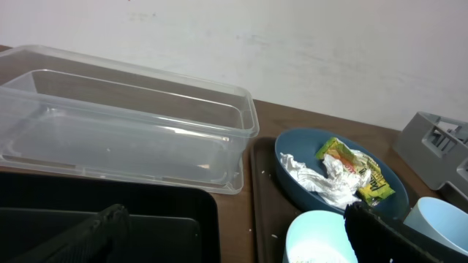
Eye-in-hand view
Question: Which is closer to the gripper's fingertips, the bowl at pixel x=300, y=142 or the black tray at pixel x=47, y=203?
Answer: The black tray.

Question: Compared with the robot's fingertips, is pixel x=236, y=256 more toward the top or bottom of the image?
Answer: Bottom.

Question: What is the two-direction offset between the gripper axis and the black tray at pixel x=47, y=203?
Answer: Left 19.4 cm and down 10.2 cm.

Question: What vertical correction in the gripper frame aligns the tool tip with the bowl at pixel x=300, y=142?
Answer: Down 13.8 cm.

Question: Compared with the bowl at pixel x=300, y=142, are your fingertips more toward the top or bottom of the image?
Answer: Bottom.

